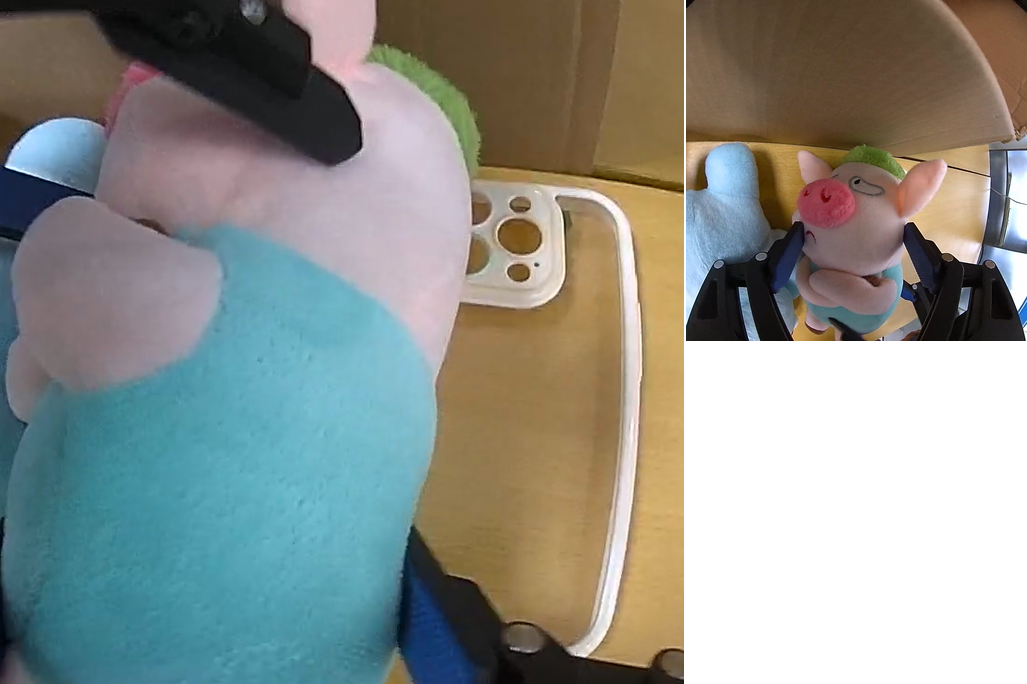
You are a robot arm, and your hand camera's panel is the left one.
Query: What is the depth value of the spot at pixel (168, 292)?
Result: about 9.1 centimeters
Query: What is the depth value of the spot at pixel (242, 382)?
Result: about 9.1 centimeters
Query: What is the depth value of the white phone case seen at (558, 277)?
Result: about 18.3 centimeters
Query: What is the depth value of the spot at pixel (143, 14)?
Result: about 5.9 centimeters
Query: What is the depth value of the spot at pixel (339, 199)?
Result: about 10.9 centimeters
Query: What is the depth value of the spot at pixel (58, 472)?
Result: about 8.6 centimeters
